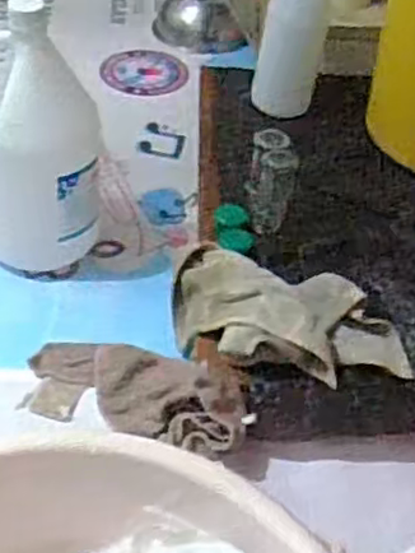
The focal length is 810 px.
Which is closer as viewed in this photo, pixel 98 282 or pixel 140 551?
pixel 140 551

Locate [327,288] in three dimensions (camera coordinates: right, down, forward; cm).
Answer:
(12.8, 1.3, 86.9)

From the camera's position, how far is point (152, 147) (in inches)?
48.78

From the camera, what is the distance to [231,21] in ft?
4.67

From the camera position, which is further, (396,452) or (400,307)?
(400,307)

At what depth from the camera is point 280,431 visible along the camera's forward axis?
821mm

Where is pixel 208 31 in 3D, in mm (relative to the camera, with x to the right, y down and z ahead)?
(0, -449, 1483)

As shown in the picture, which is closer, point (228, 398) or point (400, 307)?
point (228, 398)

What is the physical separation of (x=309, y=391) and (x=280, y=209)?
0.868 feet

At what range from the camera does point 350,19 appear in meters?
1.24

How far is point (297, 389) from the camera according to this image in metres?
0.82

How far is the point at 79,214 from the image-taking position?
960 millimetres

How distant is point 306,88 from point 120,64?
0.37 meters

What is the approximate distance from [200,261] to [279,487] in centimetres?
25.3

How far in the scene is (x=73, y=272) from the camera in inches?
39.36

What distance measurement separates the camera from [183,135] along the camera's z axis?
4.136ft

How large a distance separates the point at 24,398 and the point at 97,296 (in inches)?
7.54

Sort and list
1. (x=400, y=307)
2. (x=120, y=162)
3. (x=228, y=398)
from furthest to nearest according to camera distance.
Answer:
(x=120, y=162) > (x=400, y=307) > (x=228, y=398)

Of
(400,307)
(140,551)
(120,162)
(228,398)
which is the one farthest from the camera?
(120,162)

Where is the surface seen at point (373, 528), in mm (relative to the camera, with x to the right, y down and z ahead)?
(167, 254, 821)

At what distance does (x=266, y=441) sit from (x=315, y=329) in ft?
0.41

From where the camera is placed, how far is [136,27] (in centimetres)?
153.9

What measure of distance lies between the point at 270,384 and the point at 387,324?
15.4cm
